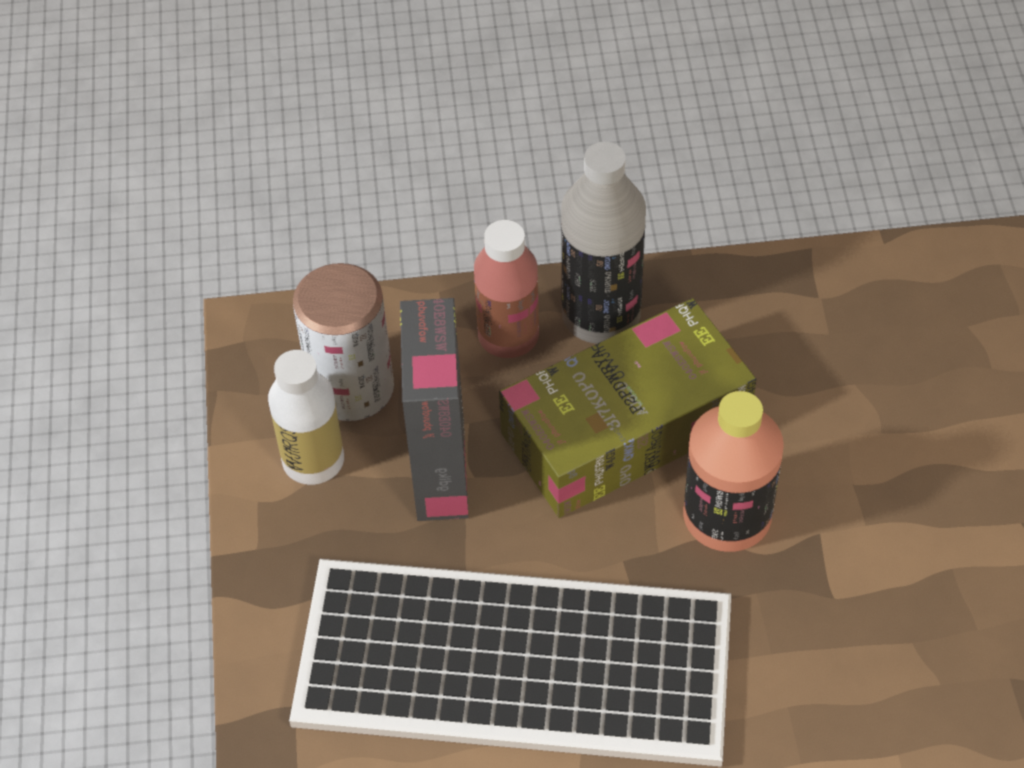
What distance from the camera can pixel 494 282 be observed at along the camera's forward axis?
1.492 metres

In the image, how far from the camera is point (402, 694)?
1.382 meters

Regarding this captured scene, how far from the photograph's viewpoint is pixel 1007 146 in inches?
115.13

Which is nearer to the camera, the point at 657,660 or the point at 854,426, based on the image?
the point at 657,660

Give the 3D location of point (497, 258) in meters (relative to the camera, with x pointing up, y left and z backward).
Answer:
(0.094, 0.011, -1.477)

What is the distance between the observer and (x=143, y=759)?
94.50 inches

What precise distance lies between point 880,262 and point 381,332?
42.6cm

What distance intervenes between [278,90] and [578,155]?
47.7 centimetres

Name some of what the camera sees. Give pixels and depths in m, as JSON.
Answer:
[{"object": "box", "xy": [433, 408], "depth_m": 1.358}]

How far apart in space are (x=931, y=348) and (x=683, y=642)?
337 millimetres

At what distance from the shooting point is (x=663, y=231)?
2848mm

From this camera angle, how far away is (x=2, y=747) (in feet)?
7.918

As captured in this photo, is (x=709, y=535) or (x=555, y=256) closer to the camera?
(x=709, y=535)

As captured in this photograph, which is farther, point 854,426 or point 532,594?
point 854,426

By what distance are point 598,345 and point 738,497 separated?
175 mm

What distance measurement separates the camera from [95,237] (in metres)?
2.866

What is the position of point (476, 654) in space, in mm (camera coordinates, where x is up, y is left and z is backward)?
(-191, 25, -1399)

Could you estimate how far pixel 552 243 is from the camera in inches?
111.82
